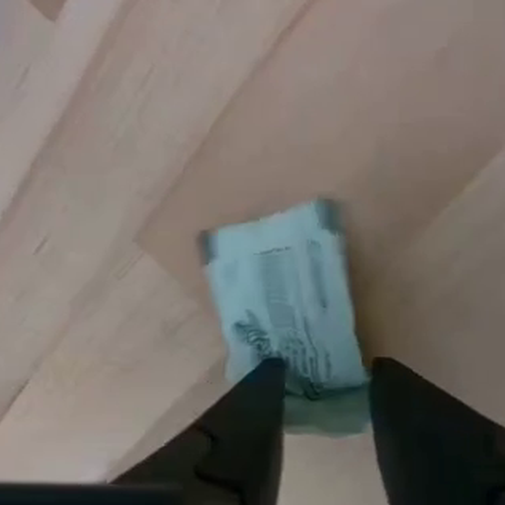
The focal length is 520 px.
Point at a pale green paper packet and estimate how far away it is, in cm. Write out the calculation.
Position in the image: (276, 263)
Edge pixels: (267, 217), (306, 432)
Apparent size = √((306 - 267)² + (432 - 217)²) = 219 px
Real size ≈ 4.6 cm
Depth = focal length · real size / apparent size = 520 · 4.6 / 219 = 10.9 cm
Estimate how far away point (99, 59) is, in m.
0.118
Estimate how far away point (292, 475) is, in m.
0.123
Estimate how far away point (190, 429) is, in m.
0.073
